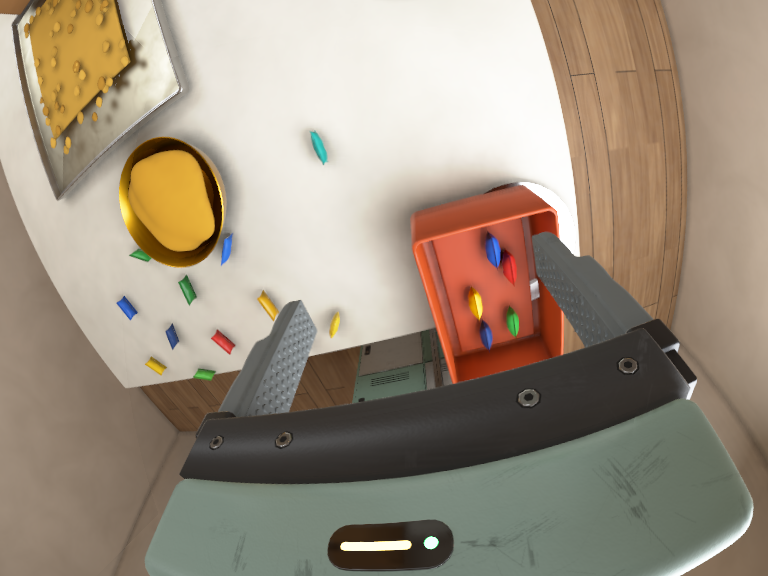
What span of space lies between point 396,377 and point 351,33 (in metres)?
1.074

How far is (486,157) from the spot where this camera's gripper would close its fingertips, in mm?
567

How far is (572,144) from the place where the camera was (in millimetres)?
1234

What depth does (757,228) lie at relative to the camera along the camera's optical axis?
2.584 ft

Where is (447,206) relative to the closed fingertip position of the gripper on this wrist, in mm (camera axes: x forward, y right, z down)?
(490, 111, -161)

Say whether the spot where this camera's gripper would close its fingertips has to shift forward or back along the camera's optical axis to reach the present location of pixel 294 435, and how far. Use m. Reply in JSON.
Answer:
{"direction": "back", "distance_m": 0.087}

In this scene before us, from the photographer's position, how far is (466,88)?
1.805ft

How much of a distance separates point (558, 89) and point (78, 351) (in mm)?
3359

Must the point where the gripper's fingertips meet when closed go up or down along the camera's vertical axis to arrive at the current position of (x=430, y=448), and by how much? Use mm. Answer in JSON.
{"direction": "down", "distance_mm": 28}

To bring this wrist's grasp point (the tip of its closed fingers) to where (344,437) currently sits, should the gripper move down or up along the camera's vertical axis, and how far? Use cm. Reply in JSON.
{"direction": "down", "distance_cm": 3.0}

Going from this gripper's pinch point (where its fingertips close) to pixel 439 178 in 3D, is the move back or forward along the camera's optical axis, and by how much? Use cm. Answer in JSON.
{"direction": "forward", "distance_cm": 49.3}

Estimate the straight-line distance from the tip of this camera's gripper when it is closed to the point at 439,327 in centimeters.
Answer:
49.8

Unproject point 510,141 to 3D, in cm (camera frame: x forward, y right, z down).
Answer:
(59.6, 25.5, -29.5)

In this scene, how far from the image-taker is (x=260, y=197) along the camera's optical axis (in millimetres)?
678

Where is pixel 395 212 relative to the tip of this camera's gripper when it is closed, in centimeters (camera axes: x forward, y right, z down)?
(53.4, 0.9, -15.7)

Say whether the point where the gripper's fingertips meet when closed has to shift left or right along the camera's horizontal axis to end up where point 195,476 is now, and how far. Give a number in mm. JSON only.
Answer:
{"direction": "left", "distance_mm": 59}

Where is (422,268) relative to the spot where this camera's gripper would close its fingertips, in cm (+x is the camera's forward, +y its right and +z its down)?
(42.9, 5.2, -3.3)

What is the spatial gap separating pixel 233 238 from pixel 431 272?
18.47 inches

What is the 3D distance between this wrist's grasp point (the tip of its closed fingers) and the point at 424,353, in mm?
1149

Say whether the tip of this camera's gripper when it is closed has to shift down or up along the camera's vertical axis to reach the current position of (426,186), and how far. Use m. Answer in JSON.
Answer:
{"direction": "up", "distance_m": 0.206}
